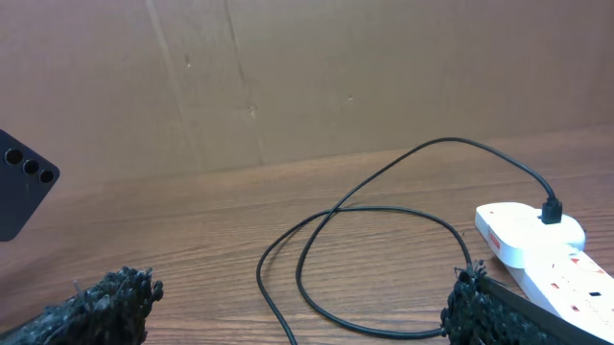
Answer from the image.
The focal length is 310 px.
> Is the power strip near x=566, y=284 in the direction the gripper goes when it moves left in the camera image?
no
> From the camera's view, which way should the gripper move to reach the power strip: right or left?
right
